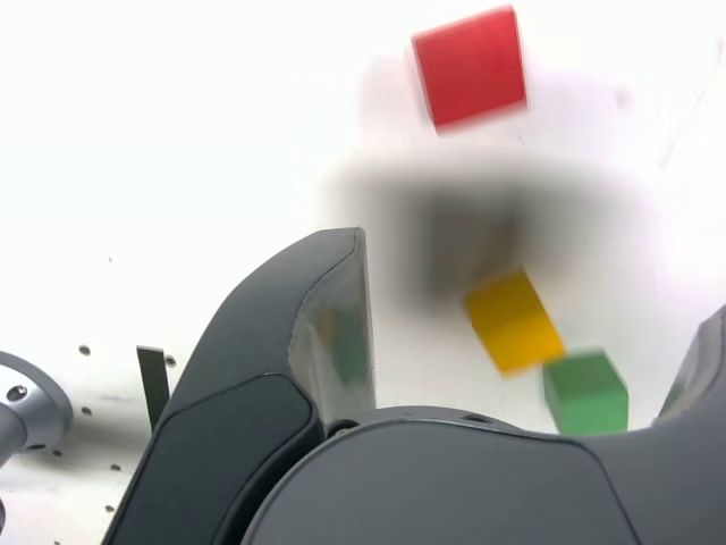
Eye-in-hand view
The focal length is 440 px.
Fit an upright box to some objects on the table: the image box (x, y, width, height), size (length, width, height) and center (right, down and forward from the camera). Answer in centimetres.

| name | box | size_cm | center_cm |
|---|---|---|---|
| yellow cube | [466, 271, 99, 103] | [4.0, 3.9, 3.9] | [9.0, 3.0, 26.8] |

